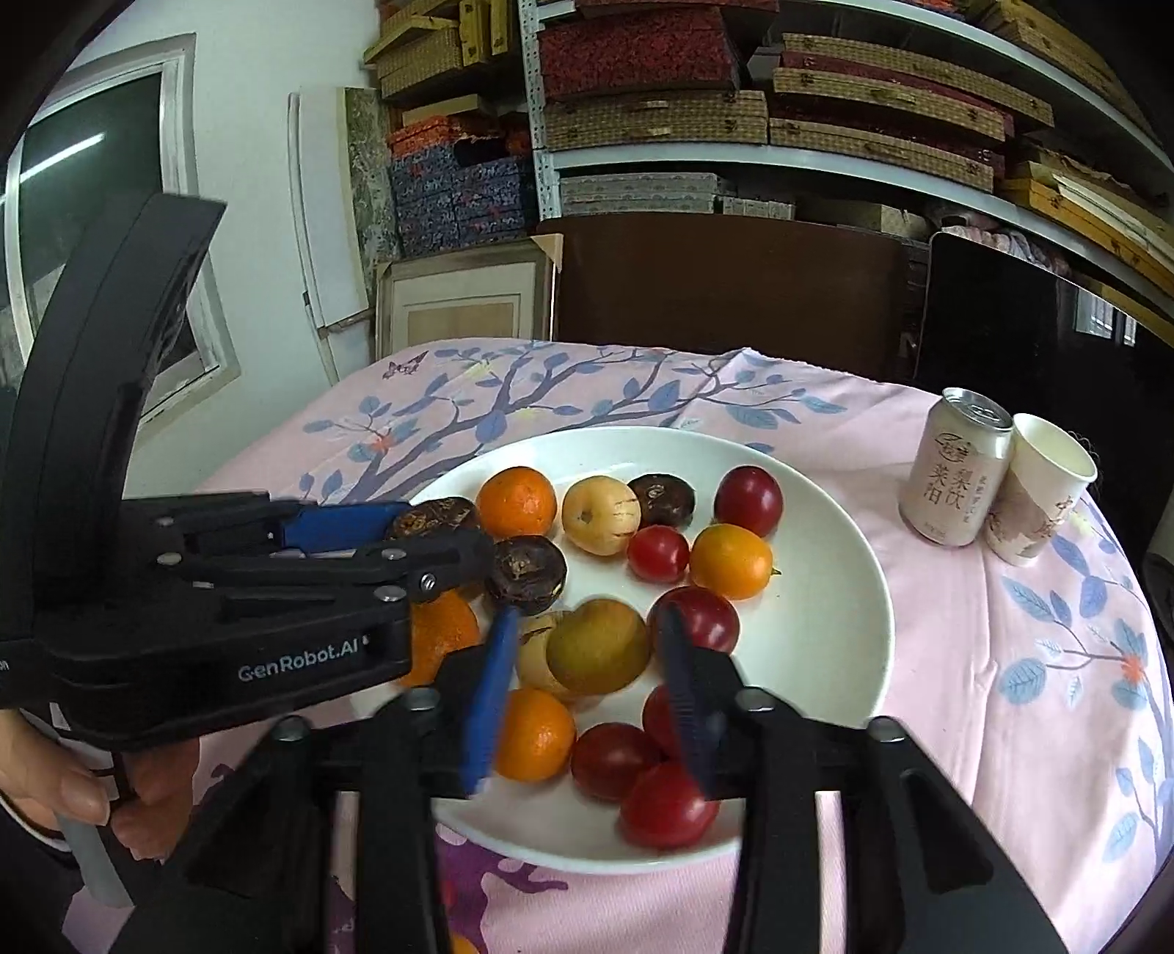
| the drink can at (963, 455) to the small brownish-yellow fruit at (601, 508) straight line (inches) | 8.4 |
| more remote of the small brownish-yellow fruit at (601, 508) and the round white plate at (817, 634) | small brownish-yellow fruit |
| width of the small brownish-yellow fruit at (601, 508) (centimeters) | 4.1 |
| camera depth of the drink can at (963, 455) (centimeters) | 19.3 |
